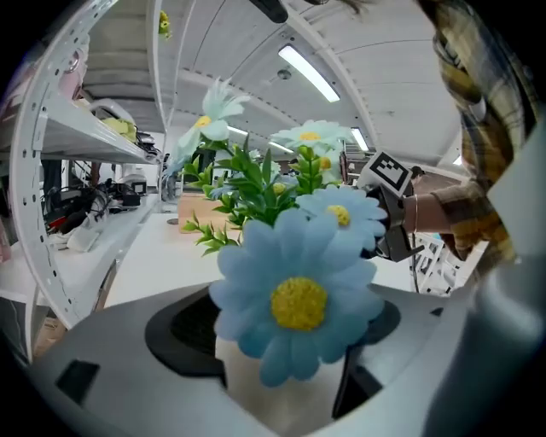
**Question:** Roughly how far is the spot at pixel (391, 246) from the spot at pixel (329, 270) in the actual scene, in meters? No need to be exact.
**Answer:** 0.14 meters

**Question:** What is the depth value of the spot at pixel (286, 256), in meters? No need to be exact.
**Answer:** 0.07 meters

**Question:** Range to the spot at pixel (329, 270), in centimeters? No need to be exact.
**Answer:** 7 centimeters

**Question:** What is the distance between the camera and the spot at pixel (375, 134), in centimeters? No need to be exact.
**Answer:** 246 centimeters

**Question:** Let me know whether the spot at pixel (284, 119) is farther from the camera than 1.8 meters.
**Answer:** yes

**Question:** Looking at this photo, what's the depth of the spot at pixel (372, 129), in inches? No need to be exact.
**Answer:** 88 inches

